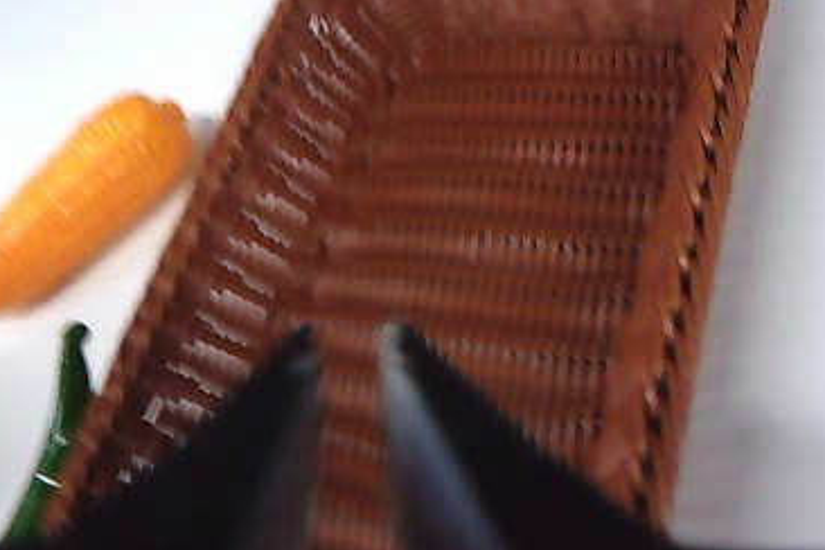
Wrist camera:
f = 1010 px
If you covered the right half of this photo with your hand, would most of the corn still be visible?
A) no
B) yes
B)
Suppose the corn is slid to the left in the camera's view while the gripper stays still. Relative to the gripper, is the corn moving away from it or toward it?
A) toward it
B) away from it
B)
